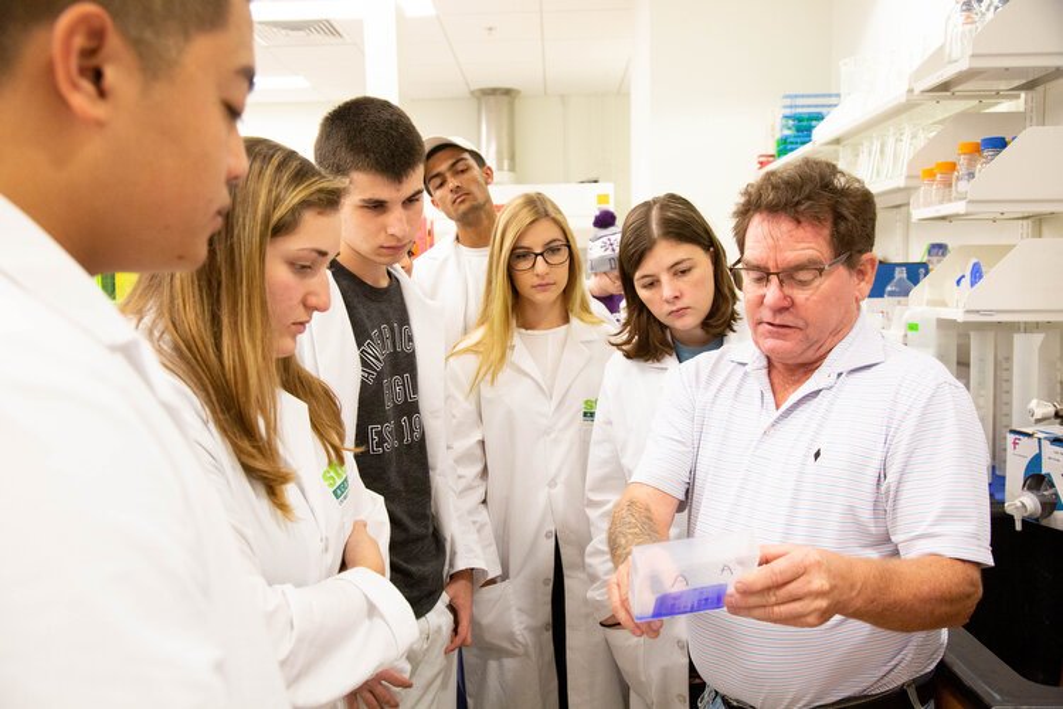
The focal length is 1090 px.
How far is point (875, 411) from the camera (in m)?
1.37
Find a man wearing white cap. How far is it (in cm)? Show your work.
Pixel: (474, 233)
Edges: (448, 349), (457, 139)
Size in the image = √((457 - 448)² + (349 - 139)²) = 210 px
Actual size ≈ 45.0 cm
Depth = focal length · actual size / size in the image = 1090 · 45.0 / 210 = 233.6 cm
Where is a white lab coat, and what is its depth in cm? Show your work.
Pixel: (430, 352)
Edges: (330, 275), (486, 576)
Size in the image = √((486 - 330)² + (576 - 275)²) = 339 px
Actual size ≈ 55.5 cm
Depth = focal length · actual size / size in the image = 1090 · 55.5 / 339 = 178.5 cm
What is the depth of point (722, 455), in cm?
146.7
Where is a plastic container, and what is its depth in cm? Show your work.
Pixel: (688, 573)
Edges: (630, 596), (758, 548)
Size in the image = √((758 - 630)² + (596 - 548)²) = 137 px
Actual size ≈ 15.5 cm
Depth = focal length · actual size / size in the image = 1090 · 15.5 / 137 = 123.3 cm
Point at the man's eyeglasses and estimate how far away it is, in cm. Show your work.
Pixel: (784, 277)
Edges: (736, 280), (848, 257)
Size in the image = √((848 - 736)² + (280 - 257)²) = 114 px
Actual size ≈ 15.2 cm
Depth = focal length · actual size / size in the image = 1090 · 15.2 / 114 = 145.3 cm
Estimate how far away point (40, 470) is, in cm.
81.5
